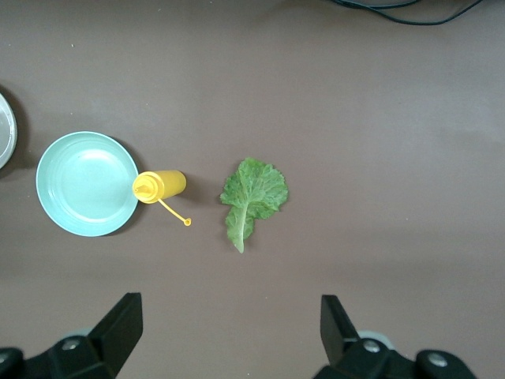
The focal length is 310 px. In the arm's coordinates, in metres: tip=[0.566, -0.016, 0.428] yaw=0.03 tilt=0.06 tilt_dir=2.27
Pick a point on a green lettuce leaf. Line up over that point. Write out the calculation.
Green lettuce leaf: pixel (255, 191)
Going straight down, the gripper lands at: (254, 206)
Gap right in the picture ~ 0.003 m
Gap up in the picture ~ 0.029 m
Picture right, in the arm's axes = (cos(yaw), sin(yaw)) = (cos(0.03), sin(0.03)) = (1.000, 0.030)
Picture up, in the arm's axes = (-sin(yaw), cos(yaw)) = (-0.030, 1.000)
Move = gap right * picture right + gap up * picture up = 0.003 * (1.000, 0.030) + 0.029 * (-0.030, 1.000) = (0.002, 0.029) m
New position = tip + move = (0.566, -0.016) + (0.002, 0.029) = (0.568, 0.013) m
Distance to move = sqrt(0.002**2 + 0.029**2) = 0.029 m
Lined up to begin with (within 0.02 m)? 0.029 >= 0.02, so no
